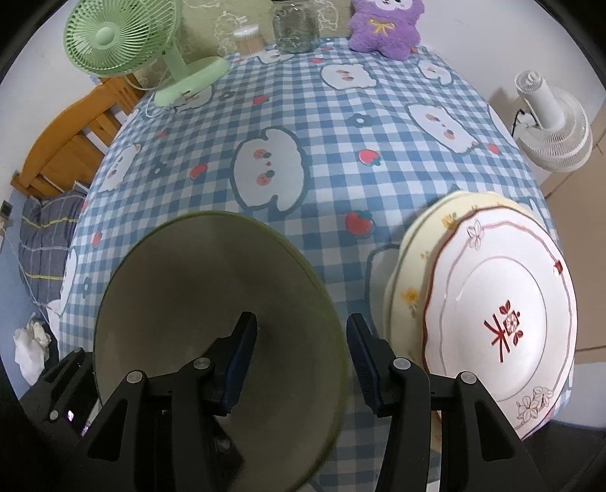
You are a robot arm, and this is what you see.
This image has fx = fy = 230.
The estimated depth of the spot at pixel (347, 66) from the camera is 28cm.
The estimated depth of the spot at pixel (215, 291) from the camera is 12cm.
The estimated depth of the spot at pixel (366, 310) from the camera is 17cm.
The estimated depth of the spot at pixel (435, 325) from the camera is 11cm.
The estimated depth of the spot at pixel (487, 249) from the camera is 13cm.
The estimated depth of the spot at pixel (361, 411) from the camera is 14cm.
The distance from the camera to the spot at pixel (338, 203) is 20cm.
